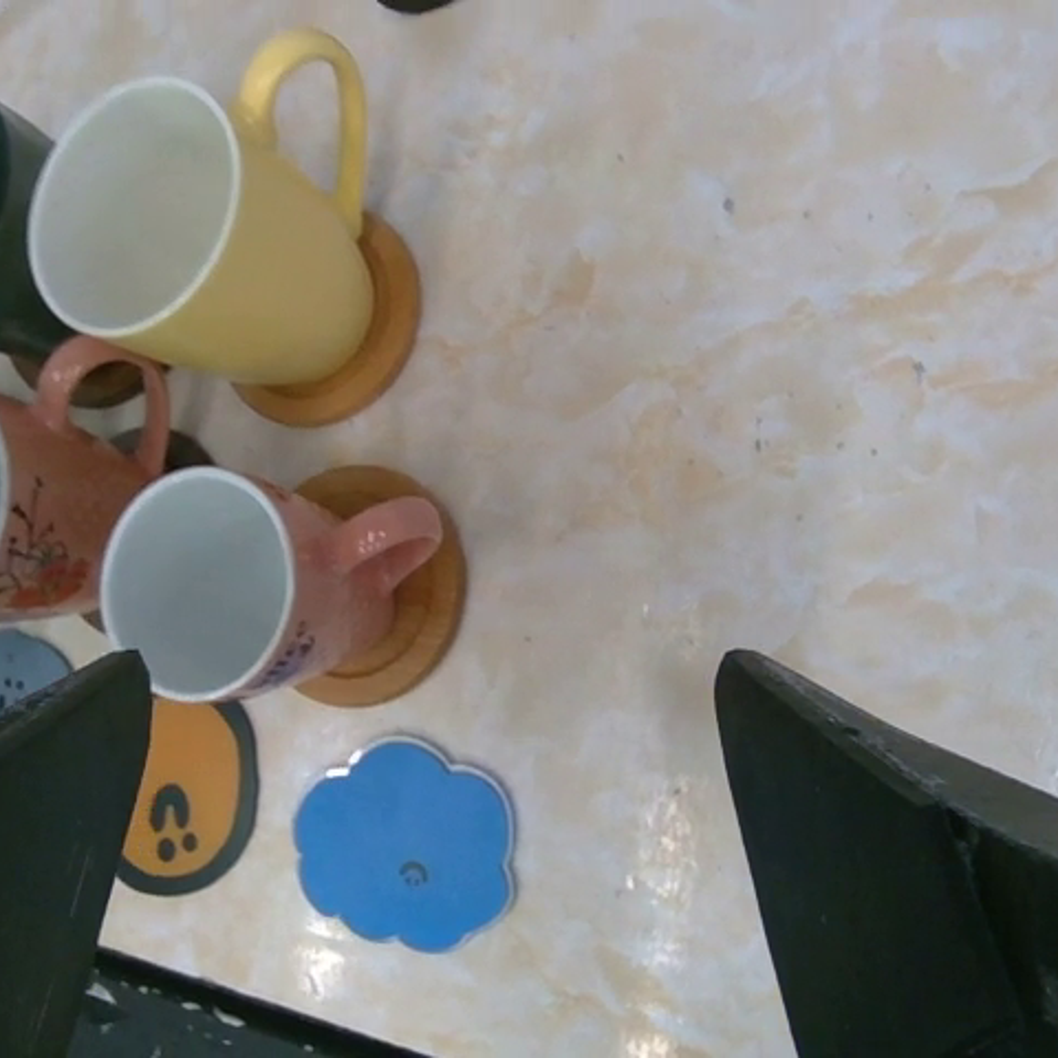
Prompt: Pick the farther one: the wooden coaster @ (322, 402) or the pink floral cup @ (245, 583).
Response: The wooden coaster.

